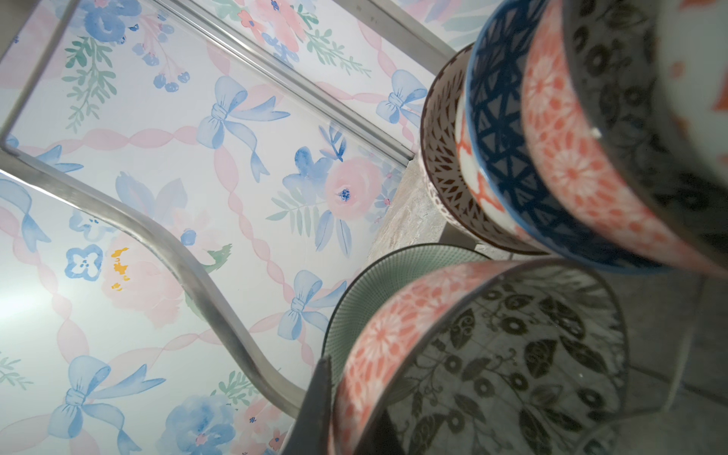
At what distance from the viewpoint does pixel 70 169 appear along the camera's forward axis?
1.480 feet

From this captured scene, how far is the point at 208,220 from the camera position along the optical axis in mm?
512

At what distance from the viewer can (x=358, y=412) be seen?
62 millimetres

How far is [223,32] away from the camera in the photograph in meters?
0.500

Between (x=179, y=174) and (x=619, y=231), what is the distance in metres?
0.593

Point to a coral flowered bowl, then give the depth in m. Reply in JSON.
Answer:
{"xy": [567, 157], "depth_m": 0.071}

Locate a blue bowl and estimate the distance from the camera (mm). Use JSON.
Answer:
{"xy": [501, 150], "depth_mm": 96}

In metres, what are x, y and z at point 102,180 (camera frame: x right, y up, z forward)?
(-0.439, 0.081, 0.463)

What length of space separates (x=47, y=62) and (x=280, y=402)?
0.675m

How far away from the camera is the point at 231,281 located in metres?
0.523

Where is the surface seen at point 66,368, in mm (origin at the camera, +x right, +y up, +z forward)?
(-491, -234, 449)

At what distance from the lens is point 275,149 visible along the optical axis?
548 millimetres

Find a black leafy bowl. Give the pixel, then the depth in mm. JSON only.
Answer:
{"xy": [614, 99], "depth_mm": 109}

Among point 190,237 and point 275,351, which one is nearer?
point 190,237

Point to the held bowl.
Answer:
(393,334)

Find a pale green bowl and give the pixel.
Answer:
(374,300)

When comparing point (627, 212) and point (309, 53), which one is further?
point (309, 53)

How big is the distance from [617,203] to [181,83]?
64.1 cm

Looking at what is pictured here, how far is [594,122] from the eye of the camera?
0.194 feet

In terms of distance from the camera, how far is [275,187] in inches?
21.56

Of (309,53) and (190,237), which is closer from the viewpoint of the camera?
(309,53)

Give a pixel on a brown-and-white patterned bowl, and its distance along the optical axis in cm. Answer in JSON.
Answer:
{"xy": [441, 157], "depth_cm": 13.0}

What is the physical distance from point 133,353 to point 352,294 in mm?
565
